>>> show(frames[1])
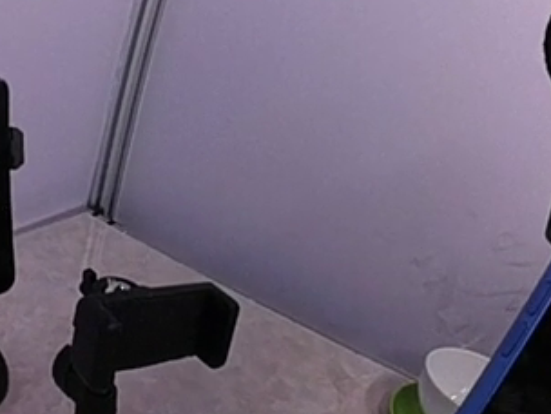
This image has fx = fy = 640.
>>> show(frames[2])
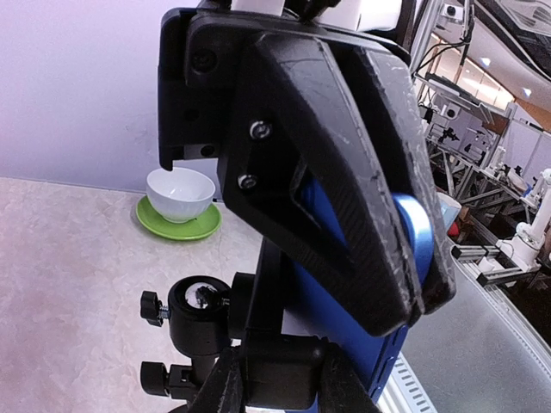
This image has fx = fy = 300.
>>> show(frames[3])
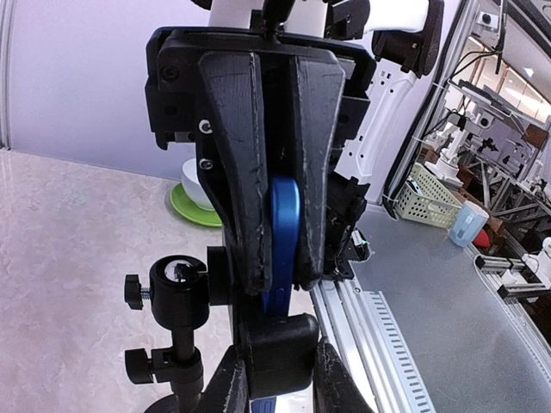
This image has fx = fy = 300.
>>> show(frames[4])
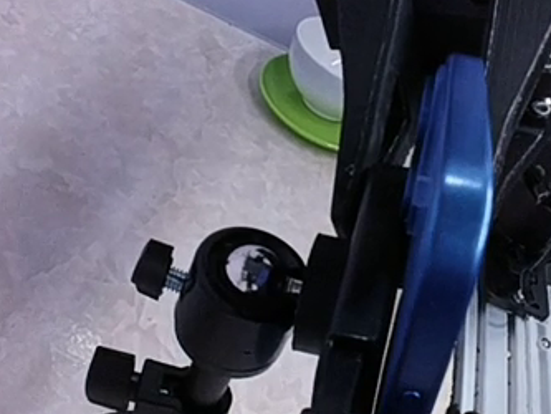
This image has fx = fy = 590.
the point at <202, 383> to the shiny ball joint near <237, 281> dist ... 2 inches
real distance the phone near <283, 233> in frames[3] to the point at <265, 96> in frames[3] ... 2 inches
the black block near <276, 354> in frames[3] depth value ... 3 inches
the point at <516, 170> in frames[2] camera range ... 102 inches
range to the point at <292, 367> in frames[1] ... 26 inches
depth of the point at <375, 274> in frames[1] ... 31 inches
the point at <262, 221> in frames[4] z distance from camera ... 17 inches
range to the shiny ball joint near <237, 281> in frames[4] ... 5 inches
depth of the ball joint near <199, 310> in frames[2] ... 5 inches
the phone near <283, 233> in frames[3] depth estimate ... 3 inches
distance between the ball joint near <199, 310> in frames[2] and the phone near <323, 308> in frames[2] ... 3 inches
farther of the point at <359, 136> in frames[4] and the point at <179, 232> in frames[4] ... The point at <179, 232> in frames[4]
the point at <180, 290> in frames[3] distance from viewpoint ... 5 inches
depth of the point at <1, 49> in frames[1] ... 25 inches
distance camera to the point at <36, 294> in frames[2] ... 11 inches
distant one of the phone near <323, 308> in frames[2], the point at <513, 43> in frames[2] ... The point at <513, 43> in frames[2]
